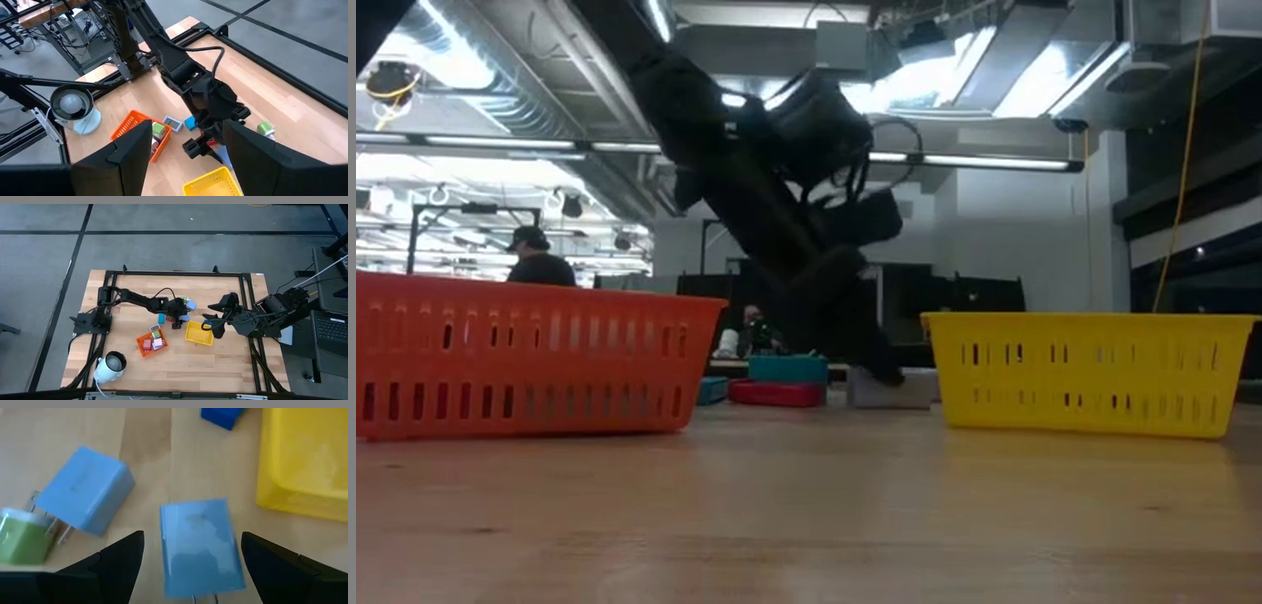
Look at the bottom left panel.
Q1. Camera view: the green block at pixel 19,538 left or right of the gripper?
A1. Left

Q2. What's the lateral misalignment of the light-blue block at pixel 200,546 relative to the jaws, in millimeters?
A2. Right: 4 millimetres

